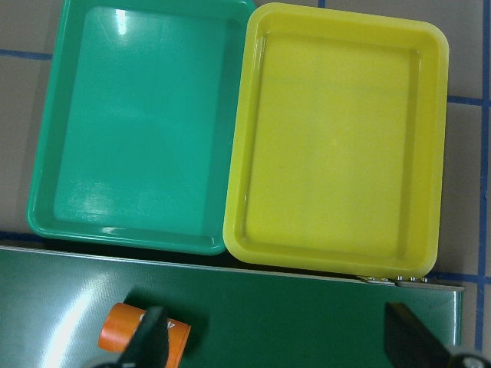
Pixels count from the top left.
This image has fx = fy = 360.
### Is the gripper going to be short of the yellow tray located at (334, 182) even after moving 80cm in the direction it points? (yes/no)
No.

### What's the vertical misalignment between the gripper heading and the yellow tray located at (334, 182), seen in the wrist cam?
Up: 2.6cm.

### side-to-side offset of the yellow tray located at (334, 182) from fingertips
Right: 10.1cm.

